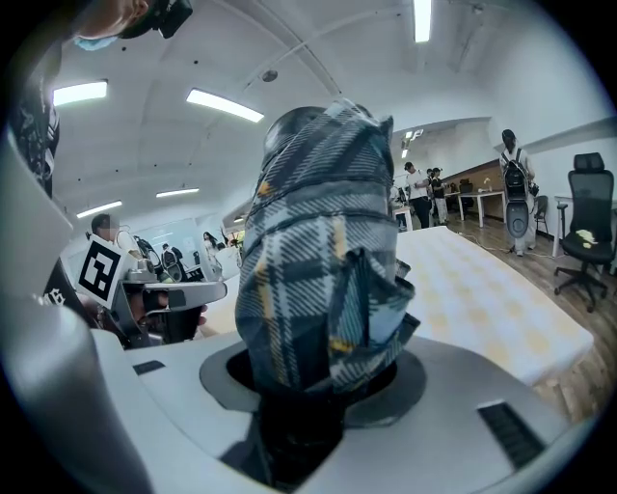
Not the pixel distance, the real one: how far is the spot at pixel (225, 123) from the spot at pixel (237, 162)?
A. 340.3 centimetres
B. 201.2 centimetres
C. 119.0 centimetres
C

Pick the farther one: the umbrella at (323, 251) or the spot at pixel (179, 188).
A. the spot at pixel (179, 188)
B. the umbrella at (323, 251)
A

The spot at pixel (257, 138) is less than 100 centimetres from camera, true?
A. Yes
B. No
B

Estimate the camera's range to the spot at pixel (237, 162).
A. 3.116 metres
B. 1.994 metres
A

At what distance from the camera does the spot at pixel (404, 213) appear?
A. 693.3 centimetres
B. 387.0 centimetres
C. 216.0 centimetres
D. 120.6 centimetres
C

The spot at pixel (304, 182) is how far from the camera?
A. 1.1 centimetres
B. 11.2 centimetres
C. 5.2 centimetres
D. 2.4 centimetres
C

